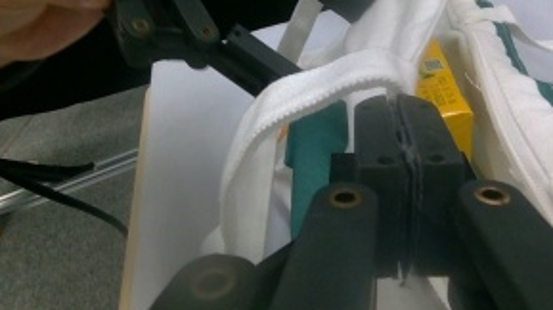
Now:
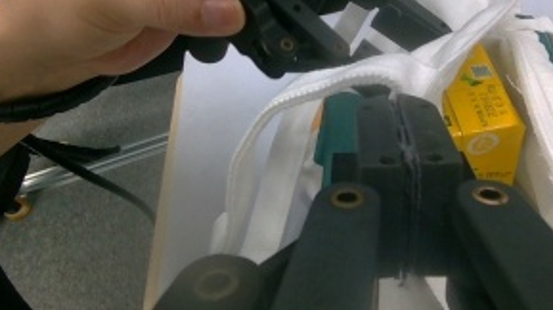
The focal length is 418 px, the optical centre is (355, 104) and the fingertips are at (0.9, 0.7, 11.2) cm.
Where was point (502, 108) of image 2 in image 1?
[451, 98]
